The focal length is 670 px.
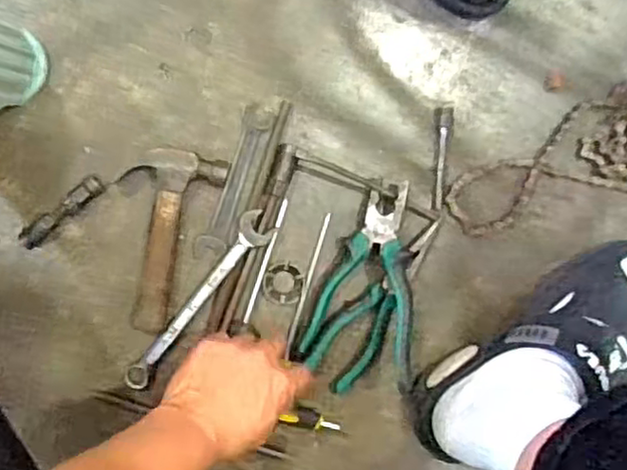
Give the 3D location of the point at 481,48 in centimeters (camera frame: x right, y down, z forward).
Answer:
(15.4, -17.5, 65.8)

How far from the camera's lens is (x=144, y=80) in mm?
618

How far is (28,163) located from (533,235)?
494 millimetres

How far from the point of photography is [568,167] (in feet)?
2.208

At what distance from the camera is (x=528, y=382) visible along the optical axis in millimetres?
595

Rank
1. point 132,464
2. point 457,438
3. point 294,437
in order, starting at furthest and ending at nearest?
point 294,437
point 457,438
point 132,464

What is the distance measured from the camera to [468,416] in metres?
0.614

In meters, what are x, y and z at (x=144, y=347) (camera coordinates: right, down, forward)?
(-0.166, 0.110, 0.642)

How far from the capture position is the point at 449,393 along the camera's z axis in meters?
0.635

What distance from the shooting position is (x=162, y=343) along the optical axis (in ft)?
2.105

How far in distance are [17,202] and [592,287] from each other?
1.758 ft

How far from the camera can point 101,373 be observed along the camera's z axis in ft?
2.144

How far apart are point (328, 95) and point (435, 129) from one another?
0.347 feet

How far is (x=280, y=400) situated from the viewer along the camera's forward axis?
548 millimetres

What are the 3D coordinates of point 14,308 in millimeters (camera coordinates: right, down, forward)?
(-302, 75, 646)

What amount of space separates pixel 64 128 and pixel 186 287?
0.194 meters

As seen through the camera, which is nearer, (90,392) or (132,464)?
(132,464)

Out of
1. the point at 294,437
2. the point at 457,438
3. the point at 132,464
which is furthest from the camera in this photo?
the point at 294,437

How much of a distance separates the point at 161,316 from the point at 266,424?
0.161 meters

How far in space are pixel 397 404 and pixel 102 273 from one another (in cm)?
32.0

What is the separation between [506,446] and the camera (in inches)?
22.98
